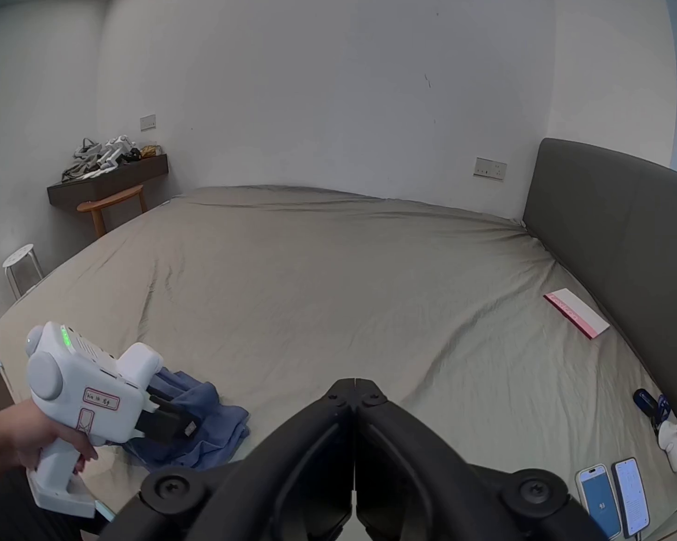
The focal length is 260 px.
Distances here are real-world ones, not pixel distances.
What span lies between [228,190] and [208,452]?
1.431 m

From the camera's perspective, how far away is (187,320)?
0.525 meters

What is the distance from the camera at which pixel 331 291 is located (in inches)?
25.13

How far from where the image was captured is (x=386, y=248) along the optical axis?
854 millimetres

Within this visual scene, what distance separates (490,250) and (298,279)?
71.4 centimetres

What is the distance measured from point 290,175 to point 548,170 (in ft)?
4.446

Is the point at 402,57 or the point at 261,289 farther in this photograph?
the point at 402,57

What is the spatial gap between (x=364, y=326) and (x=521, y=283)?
54.1cm

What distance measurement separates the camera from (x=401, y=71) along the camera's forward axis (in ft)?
3.349

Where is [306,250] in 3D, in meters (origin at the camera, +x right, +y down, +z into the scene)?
(-0.102, -0.062, 0.820)

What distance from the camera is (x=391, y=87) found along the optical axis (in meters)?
1.074

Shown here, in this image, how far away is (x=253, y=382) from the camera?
40.9 centimetres

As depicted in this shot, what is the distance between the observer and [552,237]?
893 millimetres

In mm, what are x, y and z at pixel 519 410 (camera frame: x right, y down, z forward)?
(311, 248, 345)

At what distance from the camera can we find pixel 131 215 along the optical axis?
4.551ft

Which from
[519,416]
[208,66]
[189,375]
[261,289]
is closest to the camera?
[519,416]

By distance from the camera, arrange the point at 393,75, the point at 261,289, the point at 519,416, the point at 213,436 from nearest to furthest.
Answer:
1. the point at 213,436
2. the point at 519,416
3. the point at 261,289
4. the point at 393,75

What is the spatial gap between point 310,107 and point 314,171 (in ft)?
1.151

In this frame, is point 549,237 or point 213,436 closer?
point 213,436

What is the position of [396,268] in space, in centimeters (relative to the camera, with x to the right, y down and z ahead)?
(16.6, -0.5, 74.2)

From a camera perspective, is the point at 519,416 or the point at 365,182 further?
the point at 365,182

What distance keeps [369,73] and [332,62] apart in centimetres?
20.0

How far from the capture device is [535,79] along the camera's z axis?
848 mm
